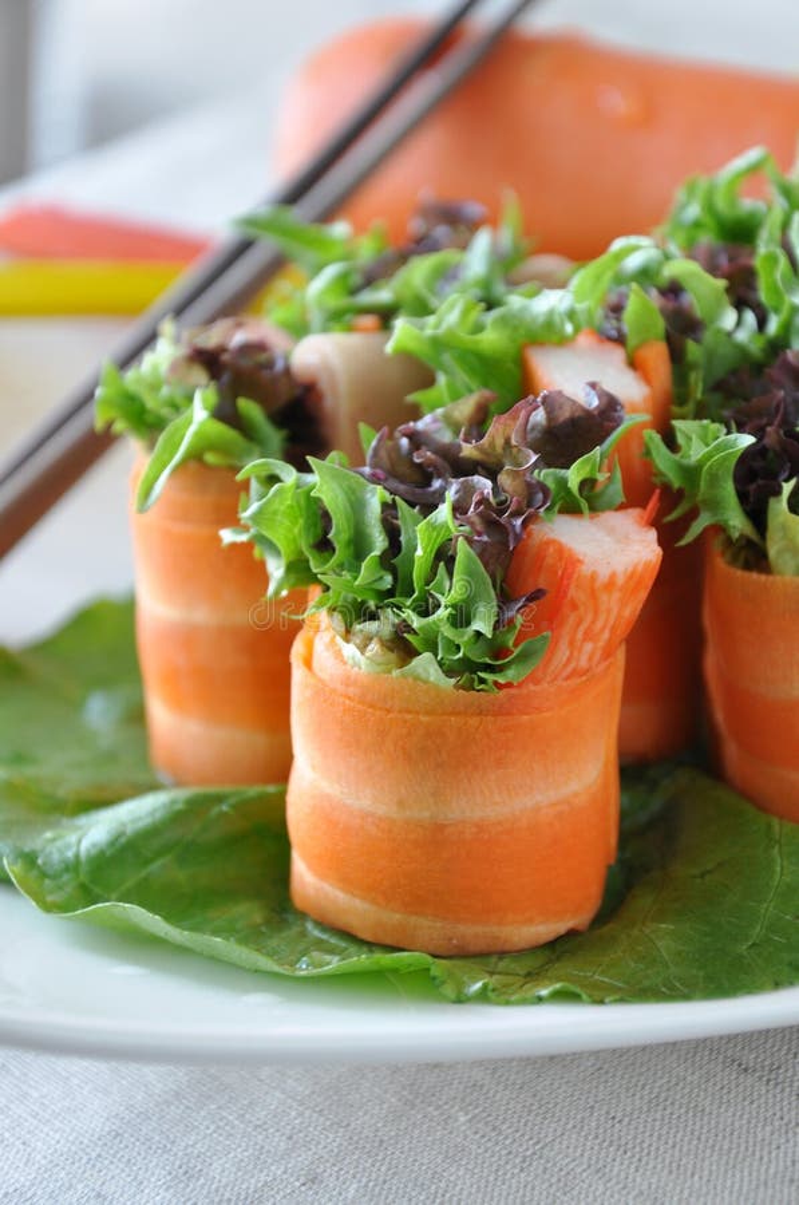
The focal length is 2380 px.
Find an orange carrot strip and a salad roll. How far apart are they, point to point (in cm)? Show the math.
Orange carrot strip: pixel (449, 805), depth: about 28.5 cm
Salad roll: pixel (459, 671), depth: about 27.5 cm
Difference across the image: about 1.6 cm
Depth difference = 28.5 - 27.5 = 1.0 cm
Straight-line distance = sqrt(difference across the image^2 + depth difference^2) = sqrt(1.6^2 + 1.0^2) = 1.9 cm
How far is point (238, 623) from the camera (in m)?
0.336
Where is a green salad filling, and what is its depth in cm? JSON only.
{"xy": [435, 530], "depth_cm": 26.9}
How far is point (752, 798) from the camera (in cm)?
31.5
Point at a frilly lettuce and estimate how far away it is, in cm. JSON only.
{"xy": [386, 575], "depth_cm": 27.4}
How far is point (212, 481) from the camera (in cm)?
33.0
